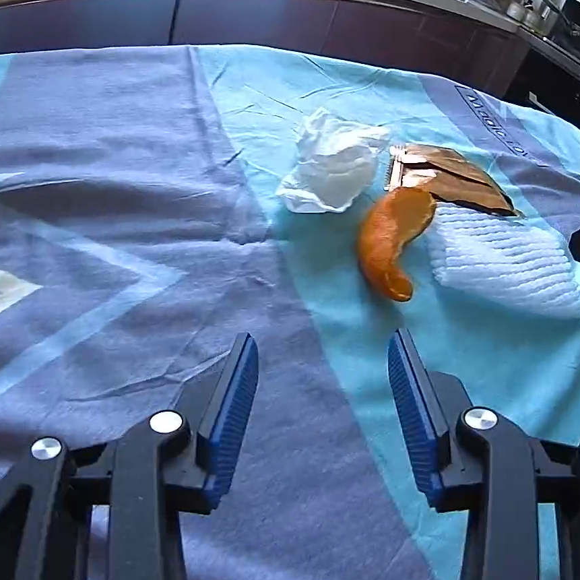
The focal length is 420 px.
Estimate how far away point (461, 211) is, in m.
0.255
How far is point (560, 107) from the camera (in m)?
1.360
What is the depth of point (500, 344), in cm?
20.6
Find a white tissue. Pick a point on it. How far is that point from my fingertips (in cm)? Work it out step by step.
Where the fingertips would meet: pixel (321, 345), depth ≈ 13.1 cm
White tissue: pixel (336, 151), depth ≈ 23.0 cm
Ahead = object depth − fingertip depth = 23.0 − 13.1 = 9.9 cm
Right of the fingertips ≈ 0.8 cm
Down from the fingertips ≈ -8.3 cm
Straight-line distance = √(ahead² + right² + down²) = √(9.9² + 0.8² + (-8.3)²) = 12.9 cm
